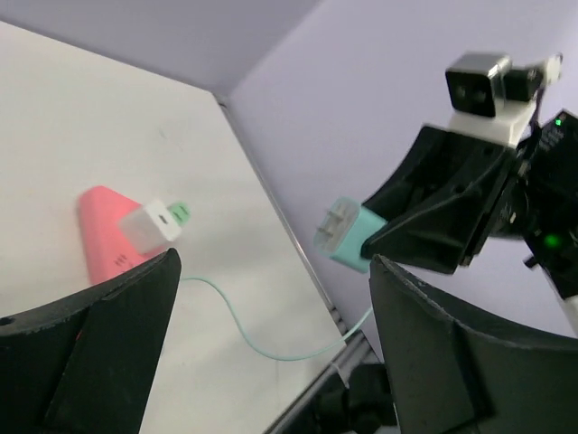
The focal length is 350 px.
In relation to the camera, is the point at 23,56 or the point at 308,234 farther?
the point at 308,234

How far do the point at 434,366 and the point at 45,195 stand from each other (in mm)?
484

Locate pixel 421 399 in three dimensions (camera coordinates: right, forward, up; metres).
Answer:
(0.035, 0.092, -0.047)

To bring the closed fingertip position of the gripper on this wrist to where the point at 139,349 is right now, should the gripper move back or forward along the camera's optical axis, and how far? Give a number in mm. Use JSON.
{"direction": "back", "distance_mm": 38}

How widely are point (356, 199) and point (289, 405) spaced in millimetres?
461

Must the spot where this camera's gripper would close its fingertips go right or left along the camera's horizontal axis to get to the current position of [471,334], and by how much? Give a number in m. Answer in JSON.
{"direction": "right", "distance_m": 0.042}

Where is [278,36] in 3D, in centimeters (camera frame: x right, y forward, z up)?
(-2.2, 85.6, 44.4)

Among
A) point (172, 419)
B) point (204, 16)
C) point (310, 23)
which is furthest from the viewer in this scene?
point (310, 23)

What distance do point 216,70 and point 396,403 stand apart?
88.2cm

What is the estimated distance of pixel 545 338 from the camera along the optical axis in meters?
0.066

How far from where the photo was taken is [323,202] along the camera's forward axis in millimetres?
865

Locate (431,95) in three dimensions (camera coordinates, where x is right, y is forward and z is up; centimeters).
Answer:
(29.6, 72.3, 25.5)

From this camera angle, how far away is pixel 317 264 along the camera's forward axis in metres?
0.882

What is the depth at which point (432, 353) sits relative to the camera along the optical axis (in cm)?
8.6

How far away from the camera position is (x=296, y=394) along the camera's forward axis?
581 mm

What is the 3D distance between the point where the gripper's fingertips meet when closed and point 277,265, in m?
0.589

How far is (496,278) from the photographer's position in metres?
0.695

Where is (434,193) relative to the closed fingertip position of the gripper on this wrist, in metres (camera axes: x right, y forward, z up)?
(0.115, 0.111, 0.037)

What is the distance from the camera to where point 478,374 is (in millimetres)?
65

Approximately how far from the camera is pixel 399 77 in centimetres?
75.0

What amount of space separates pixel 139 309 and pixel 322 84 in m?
0.816

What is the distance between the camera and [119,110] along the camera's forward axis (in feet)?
1.993

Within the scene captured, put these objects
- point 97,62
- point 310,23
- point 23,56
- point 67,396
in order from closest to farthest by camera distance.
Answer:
1. point 67,396
2. point 23,56
3. point 97,62
4. point 310,23

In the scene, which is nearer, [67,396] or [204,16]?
[67,396]

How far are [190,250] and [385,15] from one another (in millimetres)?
637

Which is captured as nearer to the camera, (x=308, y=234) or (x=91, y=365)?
(x=91, y=365)

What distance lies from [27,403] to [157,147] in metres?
0.619
